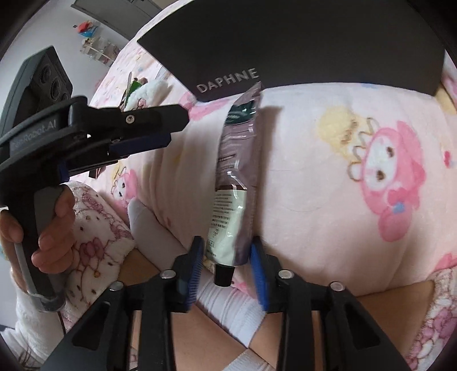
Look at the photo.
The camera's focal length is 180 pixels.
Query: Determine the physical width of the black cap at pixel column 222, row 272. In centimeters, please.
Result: 1.2 cm
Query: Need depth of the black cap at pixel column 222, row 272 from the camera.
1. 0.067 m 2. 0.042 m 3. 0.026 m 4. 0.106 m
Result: 4.
